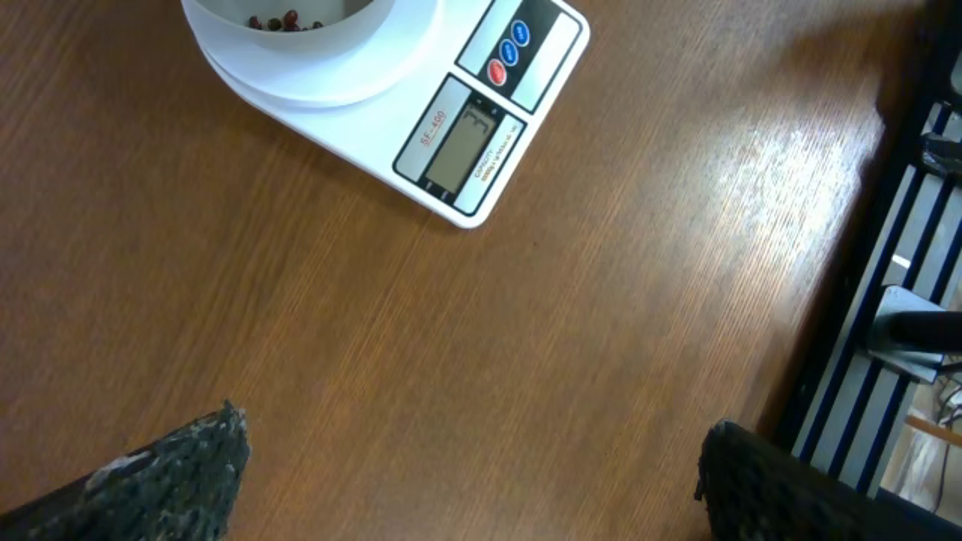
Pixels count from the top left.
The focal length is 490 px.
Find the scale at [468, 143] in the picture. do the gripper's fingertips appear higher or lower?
Lower.
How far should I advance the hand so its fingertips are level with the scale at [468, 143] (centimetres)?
22.1 cm.
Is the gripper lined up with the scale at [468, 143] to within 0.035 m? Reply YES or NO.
YES
